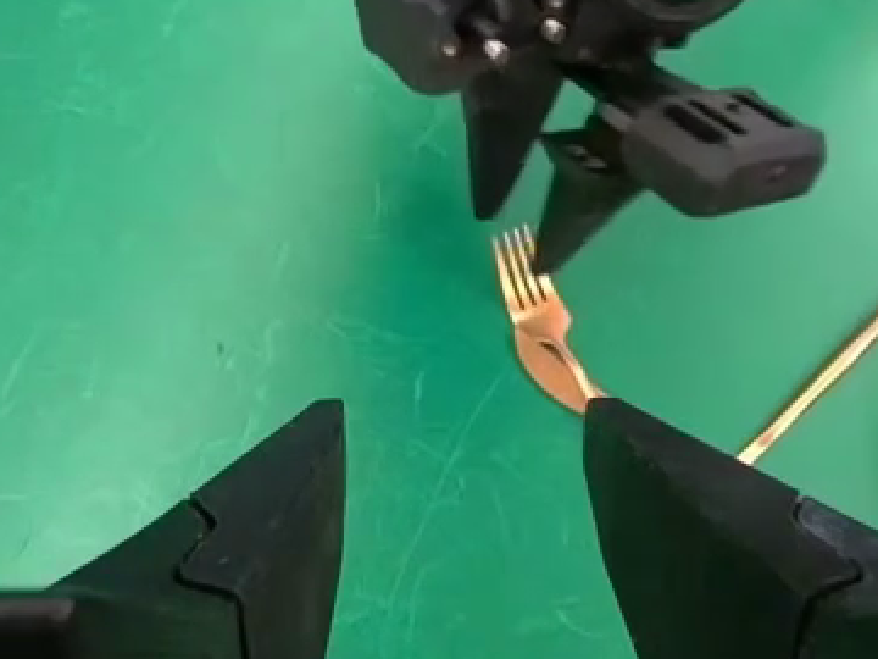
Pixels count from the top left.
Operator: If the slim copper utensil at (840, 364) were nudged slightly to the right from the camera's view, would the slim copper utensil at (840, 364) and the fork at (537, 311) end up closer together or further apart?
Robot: further apart
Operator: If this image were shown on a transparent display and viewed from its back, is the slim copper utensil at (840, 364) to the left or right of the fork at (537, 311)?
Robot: left
